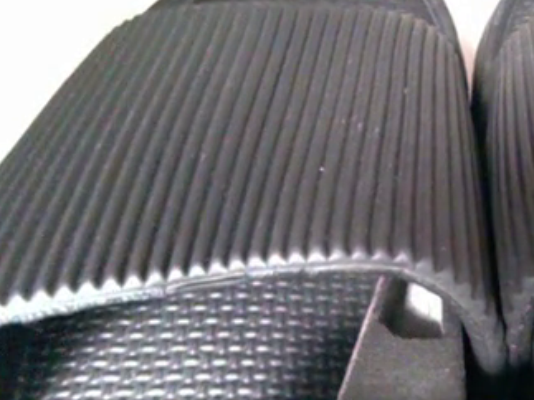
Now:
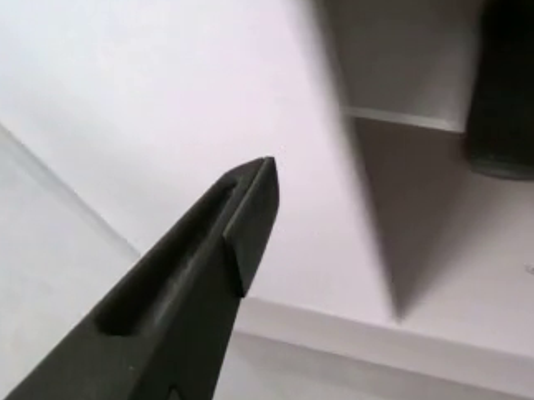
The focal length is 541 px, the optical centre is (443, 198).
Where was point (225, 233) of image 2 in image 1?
on the gripper
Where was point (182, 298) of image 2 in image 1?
on the gripper
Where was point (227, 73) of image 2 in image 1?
out of view
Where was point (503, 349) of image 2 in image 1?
out of view
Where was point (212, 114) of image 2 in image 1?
out of view
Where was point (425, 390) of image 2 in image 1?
out of view
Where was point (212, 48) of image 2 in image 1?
out of view
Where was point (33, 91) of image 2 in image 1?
out of view
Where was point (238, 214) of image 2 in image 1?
on the gripper
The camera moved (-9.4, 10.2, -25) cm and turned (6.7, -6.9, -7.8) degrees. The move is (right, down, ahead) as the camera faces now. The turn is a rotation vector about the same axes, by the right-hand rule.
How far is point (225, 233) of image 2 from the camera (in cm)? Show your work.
Match in image 1: it moves with the camera, so can't triangulate
Depth by eye ~ 10.1 cm
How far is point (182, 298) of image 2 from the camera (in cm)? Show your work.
Match in image 1: it moves with the camera, so can't triangulate
Depth by eye ~ 8.4 cm
